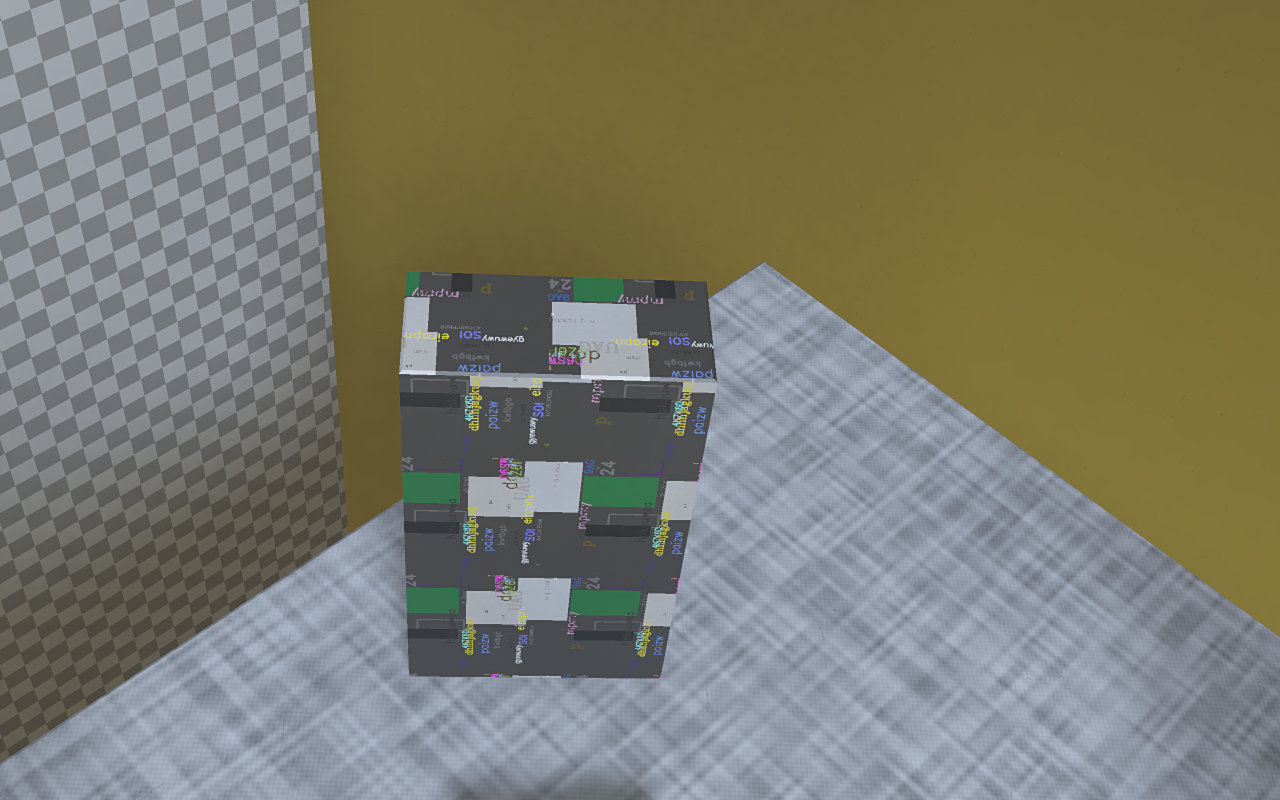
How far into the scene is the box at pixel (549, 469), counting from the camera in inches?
~18.3 in
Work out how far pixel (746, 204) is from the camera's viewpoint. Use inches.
~77.1 in
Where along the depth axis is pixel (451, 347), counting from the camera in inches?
~17.3 in
